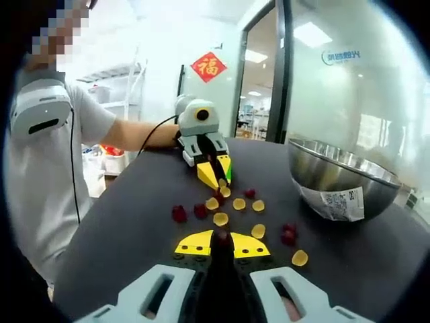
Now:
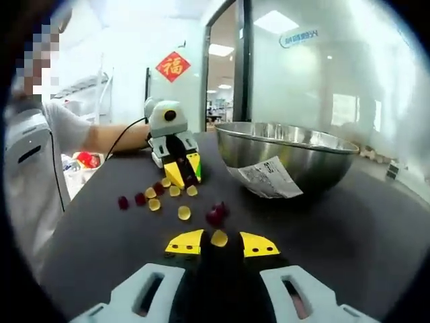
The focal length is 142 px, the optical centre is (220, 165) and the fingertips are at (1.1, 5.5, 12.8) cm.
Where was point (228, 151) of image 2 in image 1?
[303, 169]
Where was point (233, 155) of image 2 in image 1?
[308, 175]
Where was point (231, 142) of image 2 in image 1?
[308, 161]
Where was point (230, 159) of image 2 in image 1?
[303, 178]
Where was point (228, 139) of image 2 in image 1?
[305, 157]
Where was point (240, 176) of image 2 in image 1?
[317, 197]
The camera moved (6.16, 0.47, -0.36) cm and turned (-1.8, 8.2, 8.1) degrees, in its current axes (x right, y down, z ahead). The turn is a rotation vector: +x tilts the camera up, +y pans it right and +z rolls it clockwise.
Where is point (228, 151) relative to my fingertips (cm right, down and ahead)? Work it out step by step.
Match in image 1: (303, 169)
Lens distortion: too large to triangulate
Depth by eye ≈ 14.5 cm
Right of the camera = (x − centre x) × depth / focal length = (228 − 220) × 14.5 / 142 = 0.8 cm
Down from the camera = (y − centre y) × depth / focal length = (151 − 165) × 14.5 / 142 = -1.4 cm
From the fingertips = (right, down, depth) − fingertips = (0.8, -1.4, 14.5) − (1.1, 5.5, 12.8) = (-0.3, -6.9, 1.7) cm
Between the fingers? no
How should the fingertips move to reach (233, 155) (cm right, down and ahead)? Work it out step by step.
Match in image 1: (308, 175)
Lens distortion: too large to triangulate
Depth by eye ≈ 13.9 cm
Right of the camera = (x − centre x) × depth / focal length = (233 − 220) × 13.9 / 142 = 1.3 cm
Down from the camera = (y − centre y) × depth / focal length = (155 − 165) × 13.9 / 142 = -1.0 cm
From the fingertips = (right, down, depth) − fingertips = (1.3, -1.0, 13.9) − (1.1, 5.5, 12.8) = (0.2, -6.5, 1.1) cm
Between the fingers? no
